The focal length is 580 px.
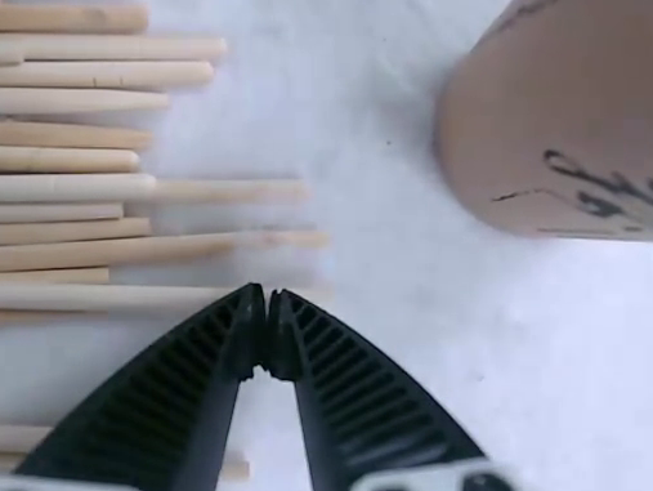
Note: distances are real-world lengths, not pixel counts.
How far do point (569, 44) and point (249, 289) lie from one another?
0.077 m

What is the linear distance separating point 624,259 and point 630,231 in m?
0.063

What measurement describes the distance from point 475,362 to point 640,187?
75 mm

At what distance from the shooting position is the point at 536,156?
4.36 inches

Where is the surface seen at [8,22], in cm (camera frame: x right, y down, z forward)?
(-7.3, -5.1, 12.9)

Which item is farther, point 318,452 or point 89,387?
point 89,387

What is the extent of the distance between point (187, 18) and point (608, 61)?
100mm

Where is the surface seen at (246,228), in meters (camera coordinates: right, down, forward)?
(-0.020, -0.004, 0.144)

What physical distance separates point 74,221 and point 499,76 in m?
0.097

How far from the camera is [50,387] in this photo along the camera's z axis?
5.25 inches

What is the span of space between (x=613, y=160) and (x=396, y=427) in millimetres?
52

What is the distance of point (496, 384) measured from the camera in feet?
0.508

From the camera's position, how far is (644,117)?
0.265 ft

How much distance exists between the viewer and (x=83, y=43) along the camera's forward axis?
134 mm

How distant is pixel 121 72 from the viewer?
137 millimetres

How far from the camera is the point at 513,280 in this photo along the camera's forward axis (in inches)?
6.20

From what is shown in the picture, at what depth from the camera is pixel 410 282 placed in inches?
5.99

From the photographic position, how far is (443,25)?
0.517 feet

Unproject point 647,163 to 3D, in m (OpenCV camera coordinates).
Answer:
(0.045, -0.012, 0.086)

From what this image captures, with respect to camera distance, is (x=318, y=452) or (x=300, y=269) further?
(x=300, y=269)
